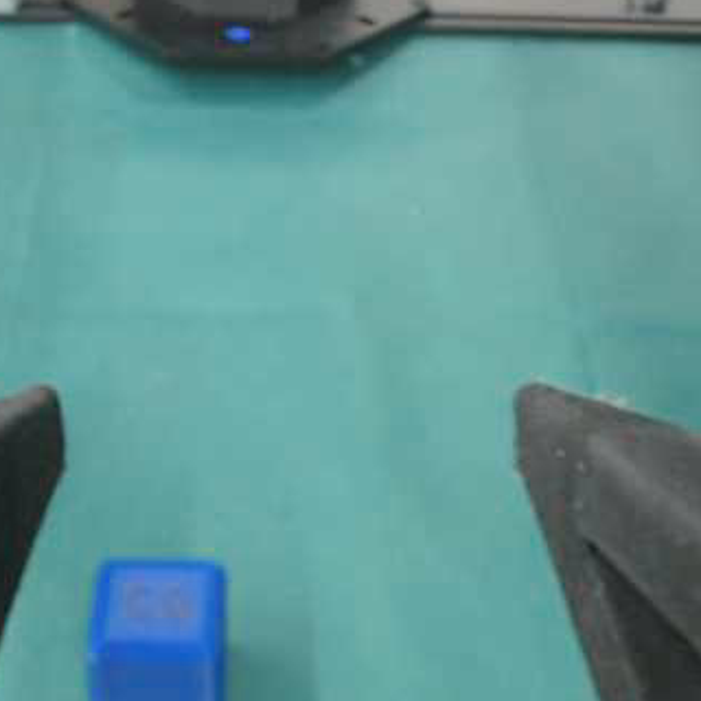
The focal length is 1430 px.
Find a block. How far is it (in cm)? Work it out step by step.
Location: (161, 645)
Opposite edges: (88, 647), (224, 647)
Size in pixels = 224 - 88 = 136 px
Actual size ≈ 3.8 cm
Depth = focal length * actual size / size in pixels = 1430 * 3.8 / 136 = 40.0 cm
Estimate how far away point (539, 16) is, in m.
0.734
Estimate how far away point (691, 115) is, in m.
0.694
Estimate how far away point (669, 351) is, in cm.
56.7
